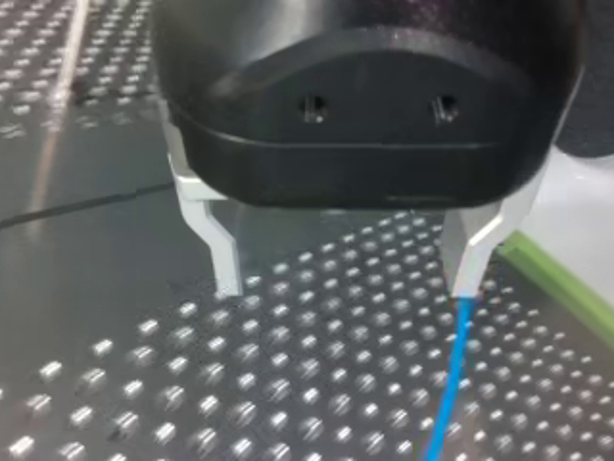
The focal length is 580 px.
From the viewpoint of this photo, pixel (590, 262) is 45 cm away.
Of pixel (192, 283) and pixel (94, 33), the camera is farther from pixel (94, 33).
Looking through the camera, pixel (474, 314) is about 33 cm away.
In the real scene, pixel (127, 327) and pixel (590, 262) are separated by 37 cm, point to point.
Pixel (503, 271) sits 38 cm from the camera.
